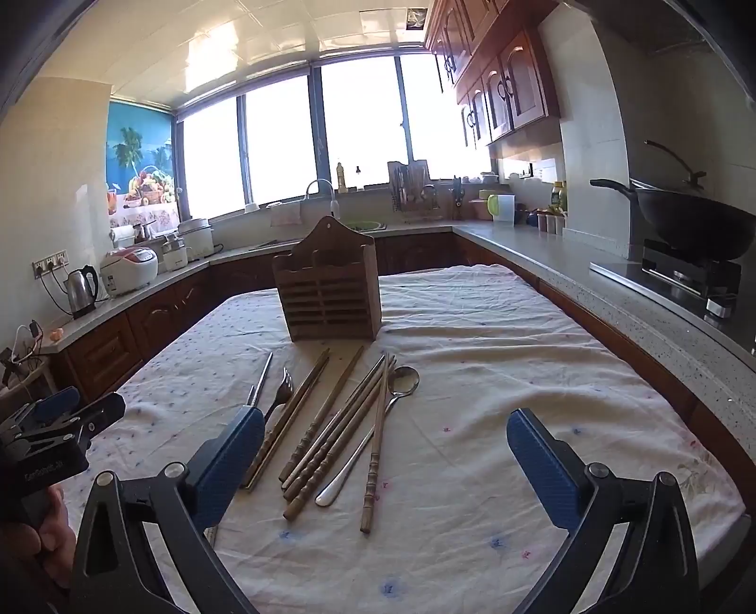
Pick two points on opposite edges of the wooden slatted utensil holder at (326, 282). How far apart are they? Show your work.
Real span ≈ 19.1 cm
Opposite edges: (320, 219), (331, 338)
Apparent span = √((331 − 320)² + (338 − 219)²) = 120 px
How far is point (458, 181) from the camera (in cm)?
166.4
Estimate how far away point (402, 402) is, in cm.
28.9
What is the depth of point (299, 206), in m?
1.895
